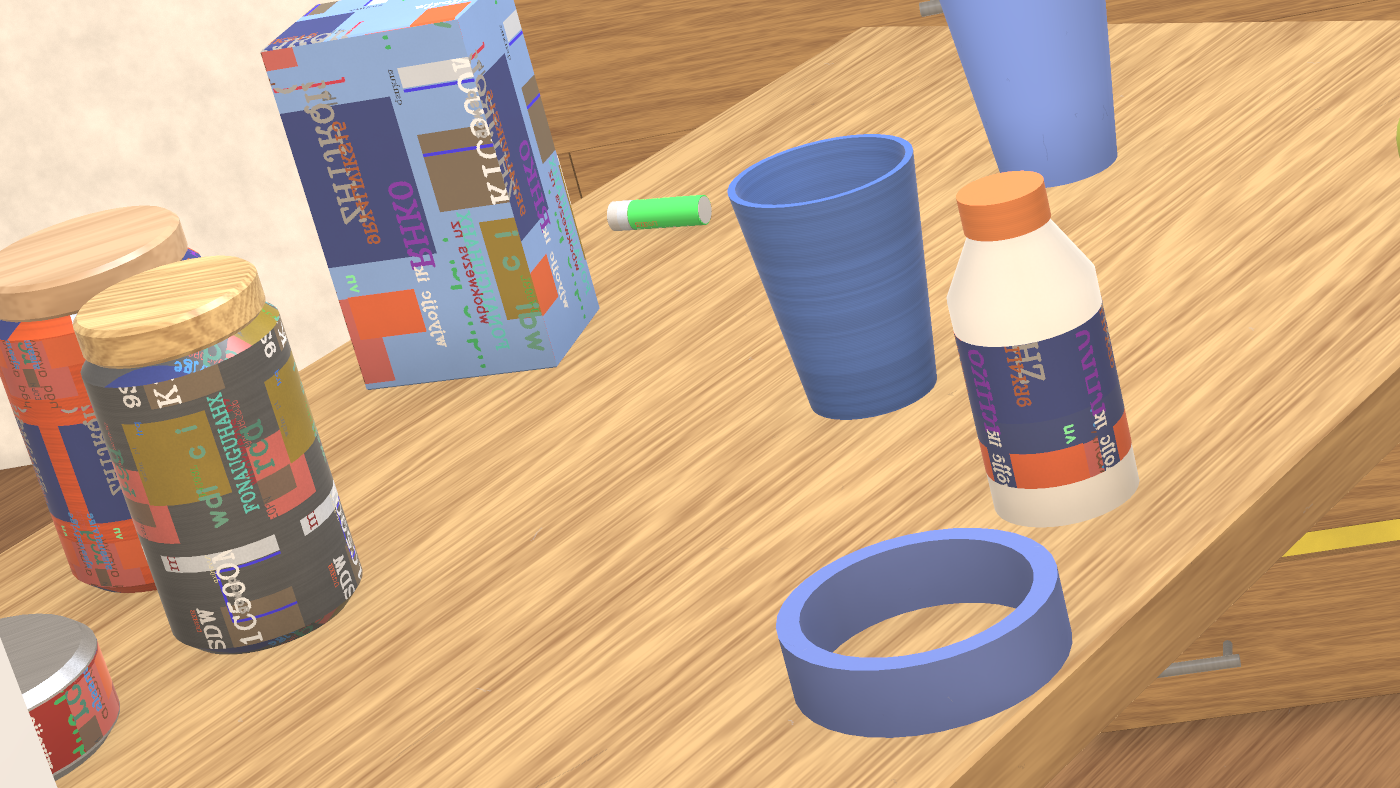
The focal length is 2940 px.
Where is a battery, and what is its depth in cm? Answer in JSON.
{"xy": [659, 213], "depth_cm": 138.8}
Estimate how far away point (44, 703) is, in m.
1.006
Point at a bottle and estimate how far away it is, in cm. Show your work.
Pixel: (1037, 359)
Edge pixels: (996, 174), (1073, 523)
Span in the image = √((1073 - 996)² + (523 - 174)²) = 357 px
Real span ≈ 12.2 cm
Distance = focal length · real span / span in the image = 2940 · 12.2 / 357 = 100.5 cm
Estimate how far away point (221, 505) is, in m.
1.045
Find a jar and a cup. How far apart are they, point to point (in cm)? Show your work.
Jar: at (217, 455), depth ≈ 103.9 cm
Cup: at (844, 269), depth ≈ 110.0 cm
Gap across the image ≈ 23.5 cm
Depth gap = 110.0 - 103.9 = 6.1 cm
Total distance = √(gap across the image² + depth gap²) = √(23.5² + 6.1²) = 24.3 cm
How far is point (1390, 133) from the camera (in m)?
1.274
